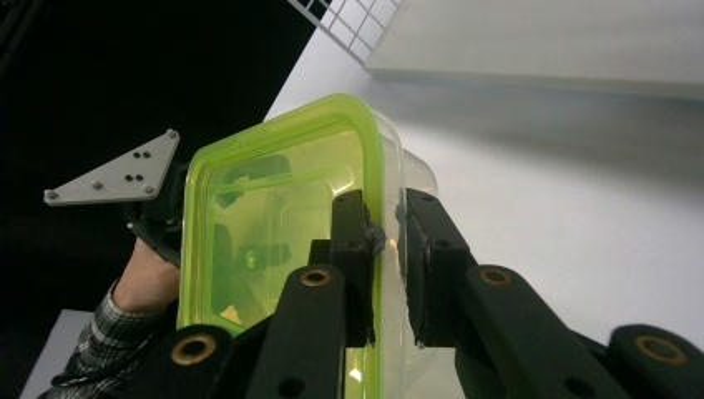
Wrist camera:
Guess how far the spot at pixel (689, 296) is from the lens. It's about 5.4 inches away.
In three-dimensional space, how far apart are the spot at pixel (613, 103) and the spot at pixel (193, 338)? approx 8.4 inches
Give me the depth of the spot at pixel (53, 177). It's about 37.0 inches away.
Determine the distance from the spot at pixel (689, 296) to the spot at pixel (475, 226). Just about 3.8 inches.
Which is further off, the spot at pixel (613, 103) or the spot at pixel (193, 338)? That's the spot at pixel (613, 103).
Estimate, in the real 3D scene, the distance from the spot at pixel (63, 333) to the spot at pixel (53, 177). Somewhere around 18.9 inches.
